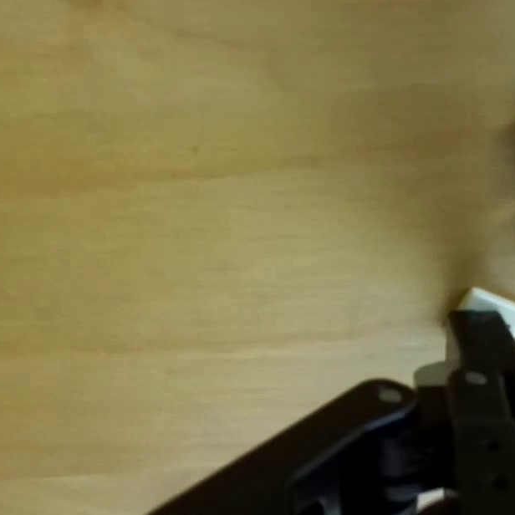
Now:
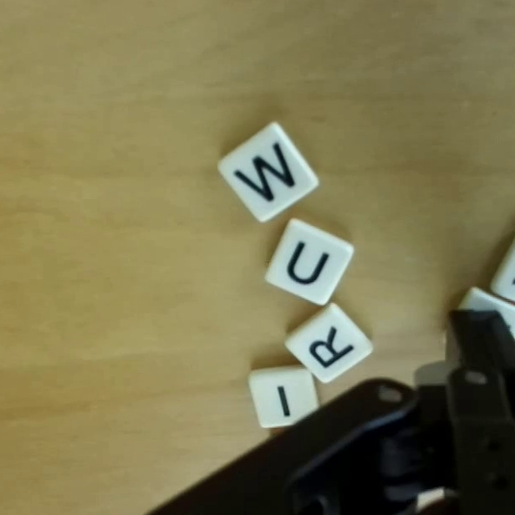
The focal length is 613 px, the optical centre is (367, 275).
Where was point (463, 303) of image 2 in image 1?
moved
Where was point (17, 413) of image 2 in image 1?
[221, 169]
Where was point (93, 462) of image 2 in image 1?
[303, 241]
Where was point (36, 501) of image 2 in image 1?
[225, 291]
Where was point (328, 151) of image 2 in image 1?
out of view
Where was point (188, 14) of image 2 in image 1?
out of view
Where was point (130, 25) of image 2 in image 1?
out of view
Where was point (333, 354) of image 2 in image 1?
out of view
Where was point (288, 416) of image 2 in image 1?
out of view
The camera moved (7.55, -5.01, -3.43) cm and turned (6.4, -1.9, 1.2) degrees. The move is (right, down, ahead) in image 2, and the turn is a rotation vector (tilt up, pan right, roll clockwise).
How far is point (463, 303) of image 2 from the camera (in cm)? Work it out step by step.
Match in image 1: it moved, so can't triangulate
Estimated depth ≈ 17.1 cm
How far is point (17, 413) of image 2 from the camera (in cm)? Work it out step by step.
Match in image 1: (221, 169)
Lens distortion: small
Corrected for the turn = (221, 169) rotated by (-6.4, 1.9, -1.2) degrees = (243, 242)
Shift in x = 243 - 17 = 226 px
Pixels from centre = 243 - 367 = -124 px
Depth = (focal length · move right - pixels from centre · move ahead) / shift = (613 · 7.55 - (-124) · (-3.43)) / 226 = (4628.15 - 425.32) / 226 = 4202.83 / 226 = 18.6 cm
